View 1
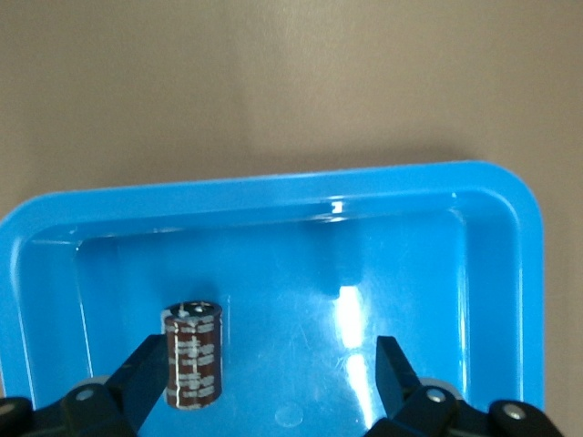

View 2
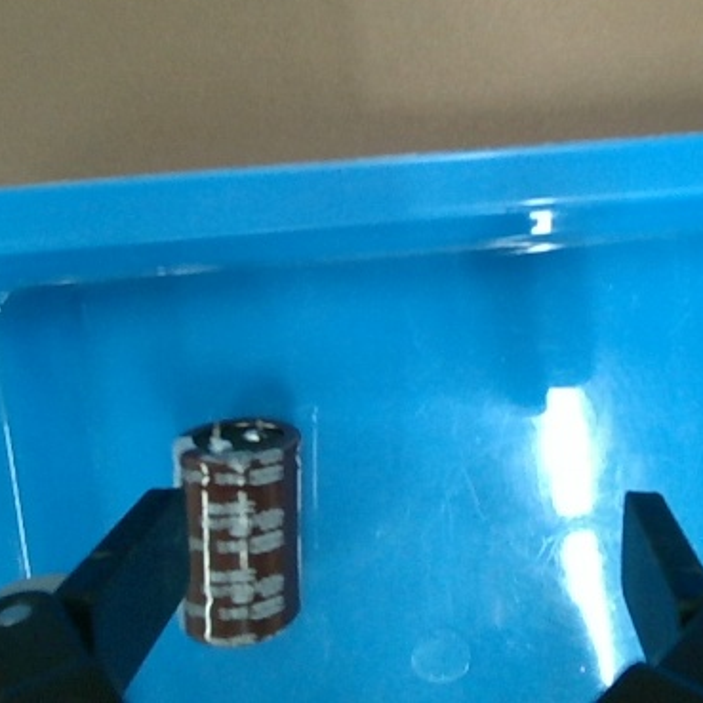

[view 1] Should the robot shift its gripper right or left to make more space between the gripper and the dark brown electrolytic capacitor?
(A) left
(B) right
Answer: B
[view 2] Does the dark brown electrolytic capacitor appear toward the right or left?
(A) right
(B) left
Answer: B
